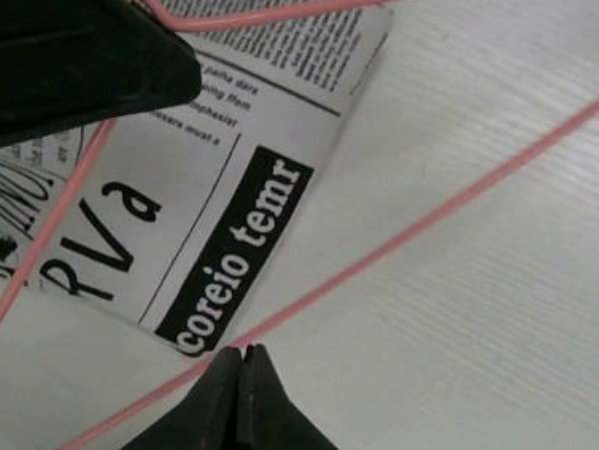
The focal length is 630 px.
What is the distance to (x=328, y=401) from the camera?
0.32m

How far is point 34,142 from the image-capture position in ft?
0.99

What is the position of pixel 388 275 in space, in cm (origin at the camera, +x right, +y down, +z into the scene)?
(4.4, 2.6, 31.6)

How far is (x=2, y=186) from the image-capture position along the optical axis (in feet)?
1.09

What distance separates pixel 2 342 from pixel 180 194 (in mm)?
149

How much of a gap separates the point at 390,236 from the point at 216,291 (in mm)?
90

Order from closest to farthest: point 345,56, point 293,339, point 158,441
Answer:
point 158,441, point 345,56, point 293,339

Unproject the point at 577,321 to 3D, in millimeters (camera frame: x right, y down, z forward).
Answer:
(133, 47, 304)

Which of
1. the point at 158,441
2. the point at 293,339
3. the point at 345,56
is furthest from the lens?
the point at 293,339

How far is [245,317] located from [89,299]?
0.263ft

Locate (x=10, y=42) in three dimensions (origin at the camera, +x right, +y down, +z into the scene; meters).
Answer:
(-0.069, -0.044, 0.150)

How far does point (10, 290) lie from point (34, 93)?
0.629 ft

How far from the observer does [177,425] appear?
0.09 metres

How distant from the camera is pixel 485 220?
311 millimetres

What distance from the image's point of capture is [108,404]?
0.34 meters

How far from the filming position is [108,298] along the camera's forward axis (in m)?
0.31

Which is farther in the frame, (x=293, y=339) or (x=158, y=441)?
(x=293, y=339)

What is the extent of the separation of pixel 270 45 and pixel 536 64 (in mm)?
129

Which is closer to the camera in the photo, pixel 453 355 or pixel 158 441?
pixel 158 441

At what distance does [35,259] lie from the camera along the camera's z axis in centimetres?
31.7

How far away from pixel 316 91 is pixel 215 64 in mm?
46

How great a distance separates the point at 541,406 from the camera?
0.30 meters
